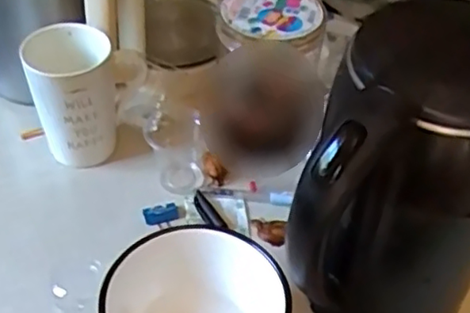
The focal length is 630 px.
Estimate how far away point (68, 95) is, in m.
0.597
